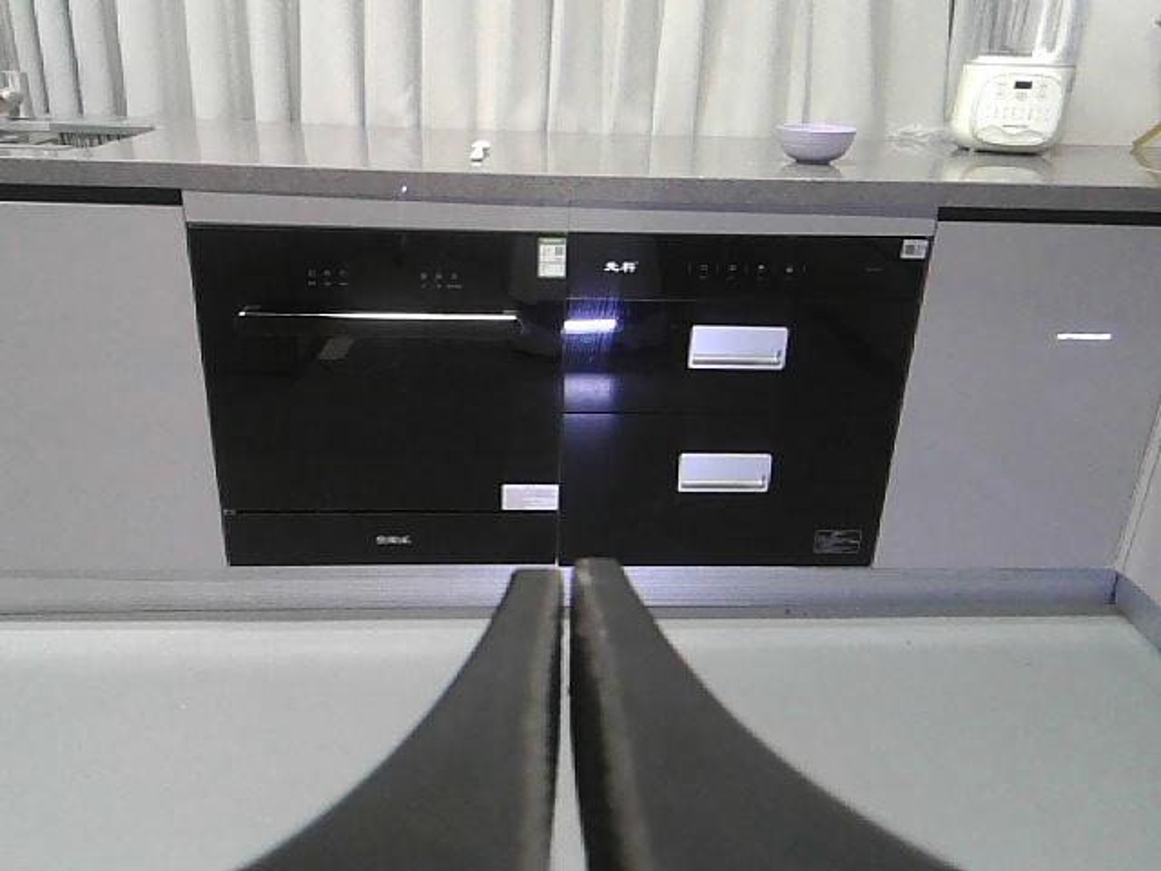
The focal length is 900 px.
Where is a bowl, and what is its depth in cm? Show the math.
Position in the image: (819, 138)
Edges: (780, 144), (851, 144)
Apparent size = 851 - 780 = 71 px
True size ≈ 11.5 cm
Depth = focal length × true size / apparent size = 900 × 11.5 / 71 = 145.8 cm
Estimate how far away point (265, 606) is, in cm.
166.0
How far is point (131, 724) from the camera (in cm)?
138.8
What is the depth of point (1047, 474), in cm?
162.3
